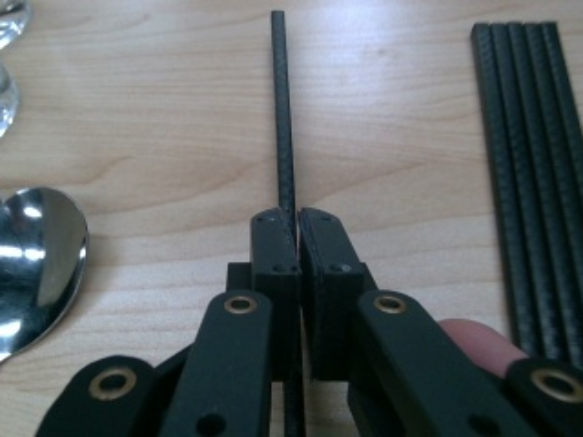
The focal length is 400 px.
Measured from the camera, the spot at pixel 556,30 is 17 cm away.
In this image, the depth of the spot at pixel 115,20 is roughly 20 cm.
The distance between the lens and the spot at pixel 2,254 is 11 cm.
